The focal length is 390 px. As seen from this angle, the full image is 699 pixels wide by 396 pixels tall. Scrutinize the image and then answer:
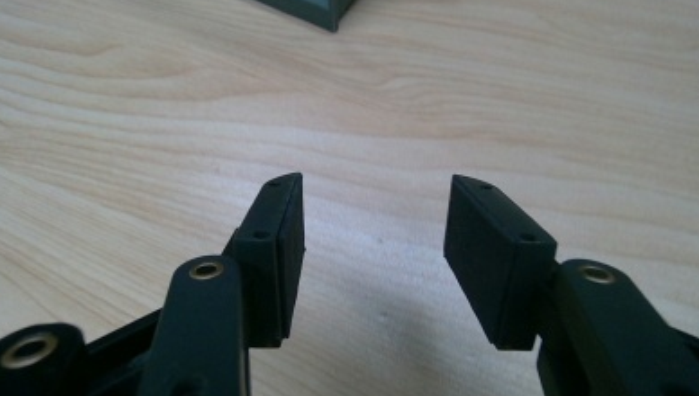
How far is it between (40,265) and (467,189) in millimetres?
153

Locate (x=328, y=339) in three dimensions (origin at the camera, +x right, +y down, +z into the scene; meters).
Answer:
(-0.007, 0.045, 0.126)

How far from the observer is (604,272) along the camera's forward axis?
0.070 metres

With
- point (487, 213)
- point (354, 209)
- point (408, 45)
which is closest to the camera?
point (487, 213)

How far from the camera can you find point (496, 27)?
0.204 metres

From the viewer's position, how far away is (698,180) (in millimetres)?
152

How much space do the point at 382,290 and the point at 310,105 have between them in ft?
0.301

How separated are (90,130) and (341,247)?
13.0 centimetres

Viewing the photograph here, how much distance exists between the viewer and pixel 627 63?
0.614 ft

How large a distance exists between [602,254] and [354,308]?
8.9cm

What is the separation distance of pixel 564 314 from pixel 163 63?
20.7 centimetres

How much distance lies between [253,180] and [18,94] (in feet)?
0.446

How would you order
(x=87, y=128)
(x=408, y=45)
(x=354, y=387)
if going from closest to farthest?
1. (x=354, y=387)
2. (x=87, y=128)
3. (x=408, y=45)

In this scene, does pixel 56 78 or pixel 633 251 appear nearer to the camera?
pixel 633 251

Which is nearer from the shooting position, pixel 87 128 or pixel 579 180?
pixel 579 180

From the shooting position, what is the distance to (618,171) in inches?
6.10

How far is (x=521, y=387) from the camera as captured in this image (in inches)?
4.61

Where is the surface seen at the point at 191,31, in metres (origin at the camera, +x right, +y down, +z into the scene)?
(-0.086, -0.091, 0.211)

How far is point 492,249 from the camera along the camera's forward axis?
80mm

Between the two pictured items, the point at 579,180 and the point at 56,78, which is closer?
the point at 579,180

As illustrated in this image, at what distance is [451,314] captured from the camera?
0.129 meters

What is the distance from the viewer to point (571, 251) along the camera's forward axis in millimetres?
139

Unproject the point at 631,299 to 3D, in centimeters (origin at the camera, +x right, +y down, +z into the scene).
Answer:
(4.5, 1.6, 6.3)
